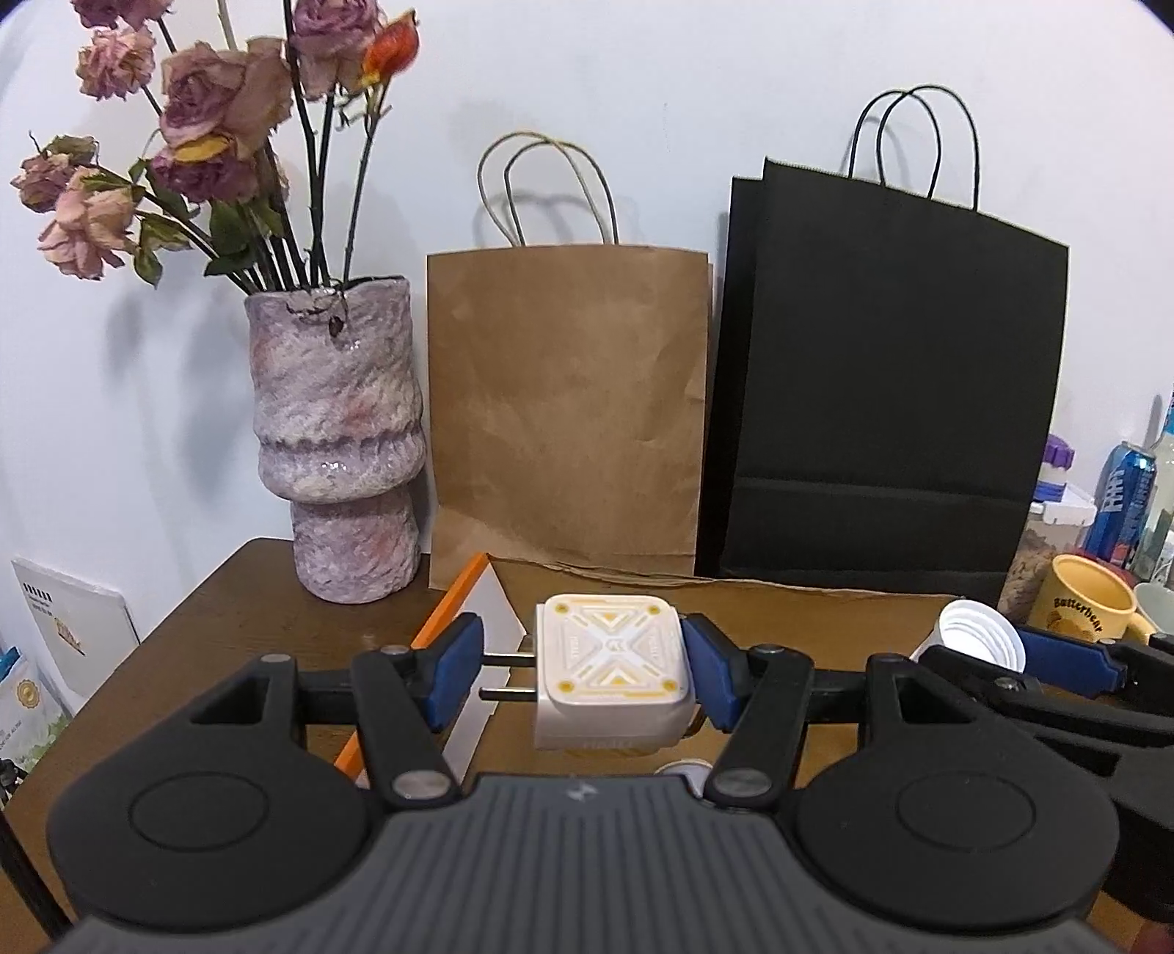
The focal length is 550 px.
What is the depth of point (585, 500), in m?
0.39
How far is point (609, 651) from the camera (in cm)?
13.7
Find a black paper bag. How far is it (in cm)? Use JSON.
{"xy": [888, 397], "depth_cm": 30.9}
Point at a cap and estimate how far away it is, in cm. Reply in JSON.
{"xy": [969, 639], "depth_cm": 15.6}
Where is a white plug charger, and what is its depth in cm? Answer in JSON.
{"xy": [613, 661], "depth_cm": 13.4}
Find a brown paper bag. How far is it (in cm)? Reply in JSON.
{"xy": [566, 412], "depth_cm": 37.4}
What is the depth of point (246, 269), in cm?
30.1
